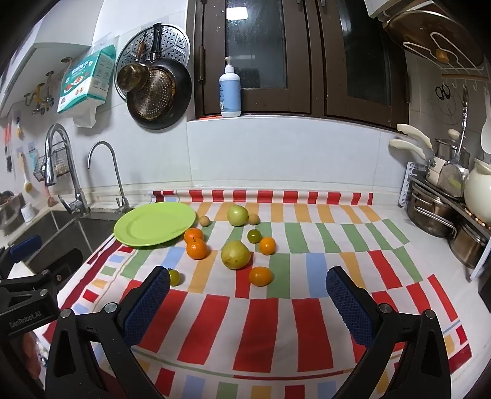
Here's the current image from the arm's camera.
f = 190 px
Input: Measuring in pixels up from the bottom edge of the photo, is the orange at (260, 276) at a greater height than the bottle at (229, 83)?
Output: no
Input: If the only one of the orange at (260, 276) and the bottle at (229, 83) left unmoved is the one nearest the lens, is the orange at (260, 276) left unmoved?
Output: yes
